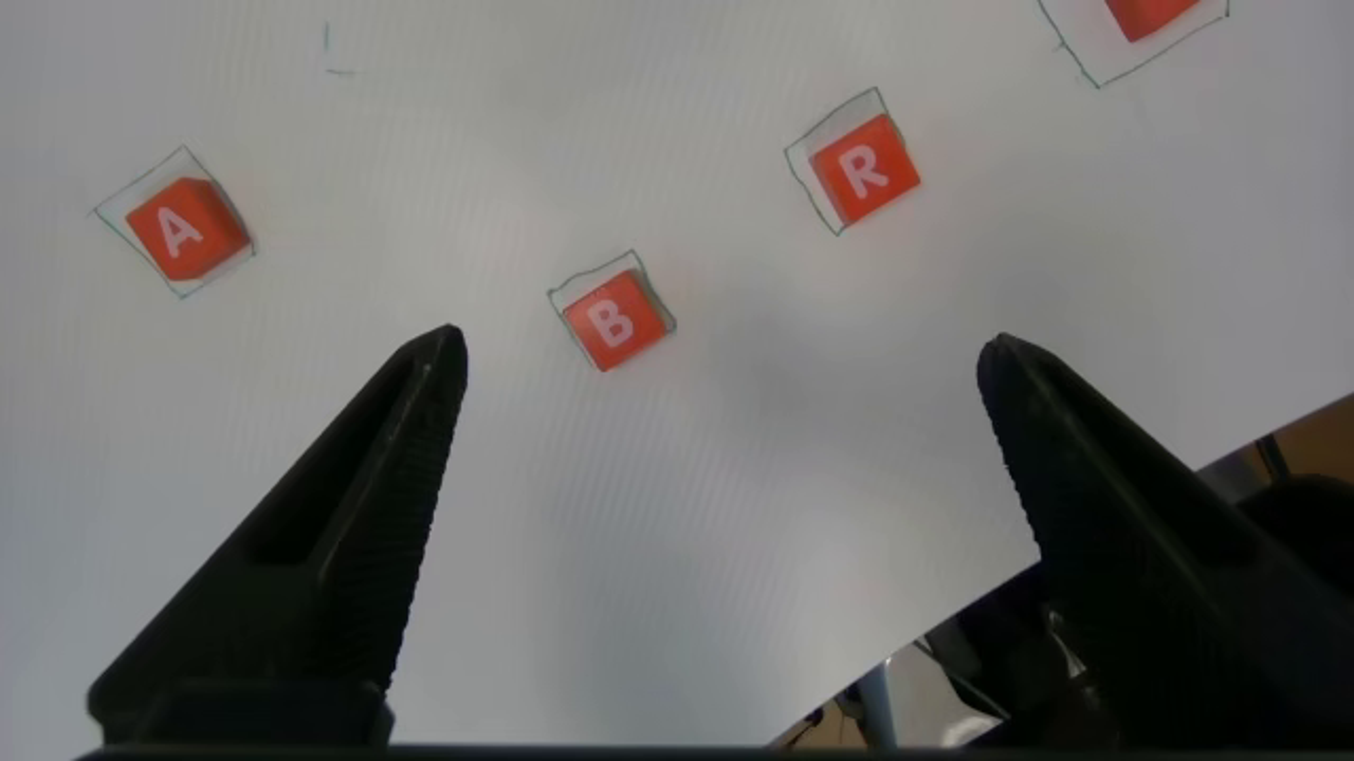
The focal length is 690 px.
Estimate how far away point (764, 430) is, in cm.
28.5
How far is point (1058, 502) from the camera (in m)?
0.099
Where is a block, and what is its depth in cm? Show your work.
Position in the image: (185, 225)
Edges: (150, 256), (226, 202)
Span in pixels = sqrt((226 - 150)^2 + (256 - 202)^2) = 93 px
True span: about 3.5 cm
Distance = focal length * true span / span in pixels = 690 * 3.5 / 93 = 26.0 cm
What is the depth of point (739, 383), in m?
0.282
